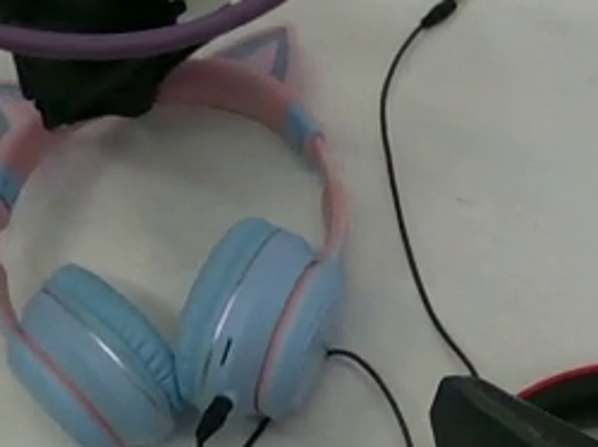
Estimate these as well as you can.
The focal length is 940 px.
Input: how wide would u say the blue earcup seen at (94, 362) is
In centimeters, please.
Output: ~5.5 centimeters.
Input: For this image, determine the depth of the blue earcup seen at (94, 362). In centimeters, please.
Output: ~37.9 centimeters.
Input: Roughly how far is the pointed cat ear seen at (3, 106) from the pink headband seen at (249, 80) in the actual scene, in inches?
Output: ~5.3 inches.
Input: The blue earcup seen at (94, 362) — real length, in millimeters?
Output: ~80 millimeters.
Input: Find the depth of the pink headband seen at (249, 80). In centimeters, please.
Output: ~48.5 centimeters.
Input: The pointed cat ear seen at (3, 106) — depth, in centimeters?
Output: ~51.4 centimeters.
